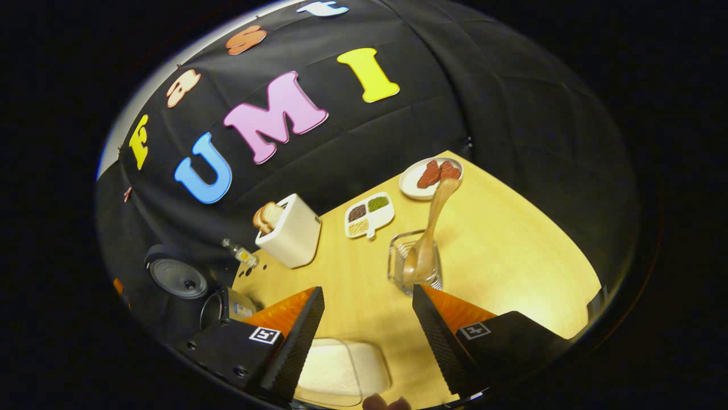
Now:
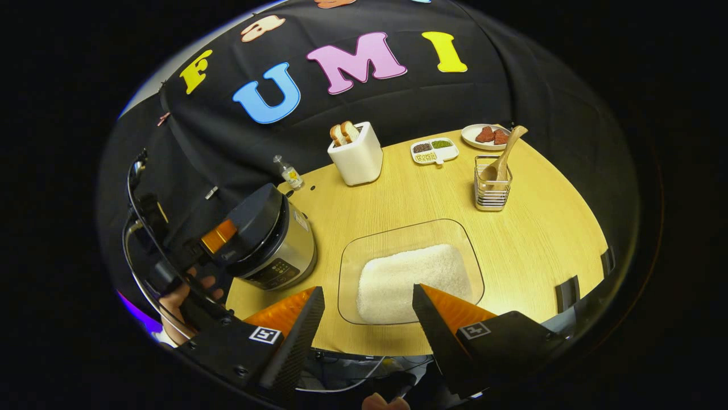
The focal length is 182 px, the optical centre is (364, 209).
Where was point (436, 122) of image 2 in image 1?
[377, 167]
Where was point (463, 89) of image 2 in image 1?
[399, 117]
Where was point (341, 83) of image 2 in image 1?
[264, 149]
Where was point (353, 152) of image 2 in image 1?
[276, 241]
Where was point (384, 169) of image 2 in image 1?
[320, 247]
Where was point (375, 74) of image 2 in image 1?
[295, 129]
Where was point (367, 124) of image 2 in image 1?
[293, 198]
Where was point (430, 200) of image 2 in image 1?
[358, 287]
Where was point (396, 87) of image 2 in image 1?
[322, 138]
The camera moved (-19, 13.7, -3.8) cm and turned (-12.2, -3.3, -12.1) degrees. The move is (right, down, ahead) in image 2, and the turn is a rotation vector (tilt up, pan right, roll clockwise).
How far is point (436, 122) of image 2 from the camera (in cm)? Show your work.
In image 1: (377, 167)
Lens distortion: too large to triangulate
Depth by eye ~ 73.4 cm
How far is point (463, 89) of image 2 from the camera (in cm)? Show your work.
In image 1: (399, 117)
Lens distortion: too large to triangulate
Depth by eye ~ 58.1 cm
